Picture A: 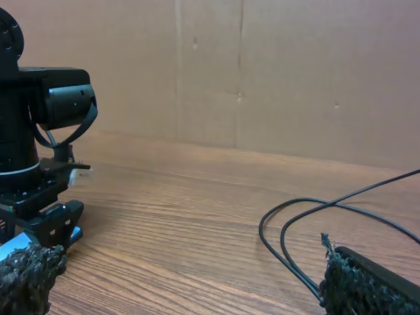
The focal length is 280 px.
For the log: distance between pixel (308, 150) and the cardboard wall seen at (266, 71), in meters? 0.187 meters
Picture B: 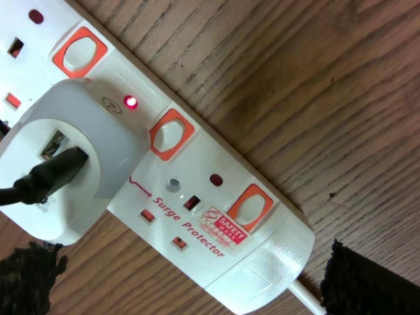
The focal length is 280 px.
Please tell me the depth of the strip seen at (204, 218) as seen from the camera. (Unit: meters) 0.142 meters
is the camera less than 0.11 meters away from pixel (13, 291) yes
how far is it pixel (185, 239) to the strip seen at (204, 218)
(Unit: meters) 0.016 meters
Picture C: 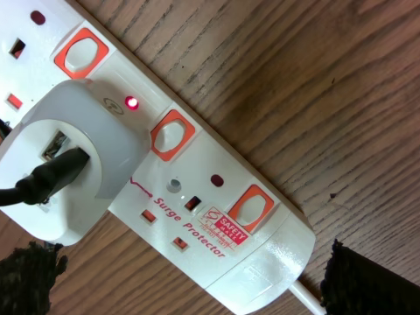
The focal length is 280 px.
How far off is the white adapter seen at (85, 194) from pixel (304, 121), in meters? 0.111 meters
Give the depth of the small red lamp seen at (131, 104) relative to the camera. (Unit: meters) 0.127 meters
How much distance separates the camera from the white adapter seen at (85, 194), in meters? 0.104 meters
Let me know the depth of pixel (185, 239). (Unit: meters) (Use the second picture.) 0.146 meters
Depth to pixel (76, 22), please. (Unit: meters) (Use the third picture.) 0.121 meters
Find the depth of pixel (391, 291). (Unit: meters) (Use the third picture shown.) 0.069 meters
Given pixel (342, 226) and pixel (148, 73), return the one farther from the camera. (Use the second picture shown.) pixel (342, 226)
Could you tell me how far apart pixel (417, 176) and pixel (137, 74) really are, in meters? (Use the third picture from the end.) 0.612 meters
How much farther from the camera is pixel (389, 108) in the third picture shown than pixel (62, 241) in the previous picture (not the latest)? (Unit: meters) 0.030 meters
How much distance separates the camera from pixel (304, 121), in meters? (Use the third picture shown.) 0.150 meters
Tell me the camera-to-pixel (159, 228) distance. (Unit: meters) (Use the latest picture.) 0.146 meters
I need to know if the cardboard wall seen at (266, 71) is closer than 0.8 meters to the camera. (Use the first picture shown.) yes
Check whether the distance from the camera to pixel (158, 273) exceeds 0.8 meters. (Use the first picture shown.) no
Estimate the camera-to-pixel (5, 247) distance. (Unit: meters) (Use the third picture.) 0.187 meters
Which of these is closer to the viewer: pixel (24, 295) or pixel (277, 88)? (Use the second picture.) pixel (24, 295)
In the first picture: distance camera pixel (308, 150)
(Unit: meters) 0.608 meters
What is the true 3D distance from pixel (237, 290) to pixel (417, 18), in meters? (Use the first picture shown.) 0.505 meters
